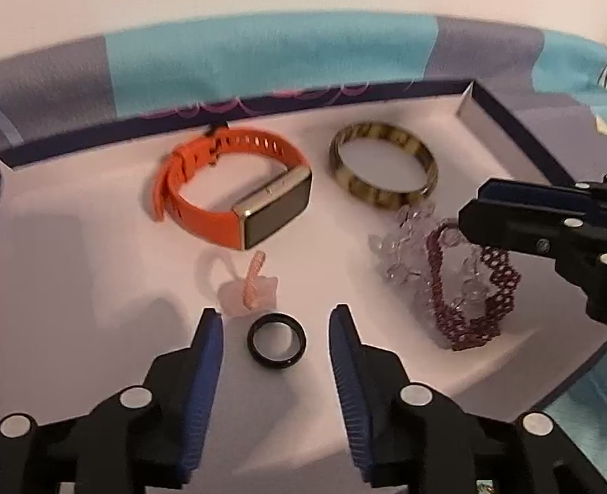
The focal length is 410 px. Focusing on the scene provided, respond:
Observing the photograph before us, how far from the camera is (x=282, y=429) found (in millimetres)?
136

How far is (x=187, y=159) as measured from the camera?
0.185 m

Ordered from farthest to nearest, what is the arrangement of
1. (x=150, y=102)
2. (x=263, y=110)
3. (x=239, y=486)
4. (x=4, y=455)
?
(x=150, y=102) > (x=263, y=110) > (x=239, y=486) > (x=4, y=455)

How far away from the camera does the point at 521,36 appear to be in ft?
1.109

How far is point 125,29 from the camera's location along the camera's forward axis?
0.211 meters

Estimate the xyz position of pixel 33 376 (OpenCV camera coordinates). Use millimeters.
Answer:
(-101, 52, 127)

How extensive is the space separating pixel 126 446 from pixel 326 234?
14.0cm

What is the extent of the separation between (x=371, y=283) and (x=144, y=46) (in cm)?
18.7

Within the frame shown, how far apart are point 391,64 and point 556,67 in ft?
0.850

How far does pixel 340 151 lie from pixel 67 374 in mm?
176

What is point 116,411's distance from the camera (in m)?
0.072

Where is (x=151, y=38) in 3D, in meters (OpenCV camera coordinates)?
(-0.091, -0.125, 0.213)

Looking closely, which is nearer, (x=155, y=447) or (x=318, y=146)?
(x=155, y=447)

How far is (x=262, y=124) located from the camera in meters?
0.209

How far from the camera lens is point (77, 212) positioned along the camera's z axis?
173 millimetres

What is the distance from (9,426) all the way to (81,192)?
144mm

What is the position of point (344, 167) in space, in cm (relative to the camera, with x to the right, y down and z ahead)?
(2.1, -4.0, 20.5)

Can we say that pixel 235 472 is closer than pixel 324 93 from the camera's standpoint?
Yes

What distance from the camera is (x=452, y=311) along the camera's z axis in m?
0.164

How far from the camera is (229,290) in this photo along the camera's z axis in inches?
6.45

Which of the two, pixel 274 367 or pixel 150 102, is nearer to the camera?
pixel 274 367

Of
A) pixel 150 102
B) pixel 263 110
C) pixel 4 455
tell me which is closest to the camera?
pixel 4 455

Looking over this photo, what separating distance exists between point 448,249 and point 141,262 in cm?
13.4
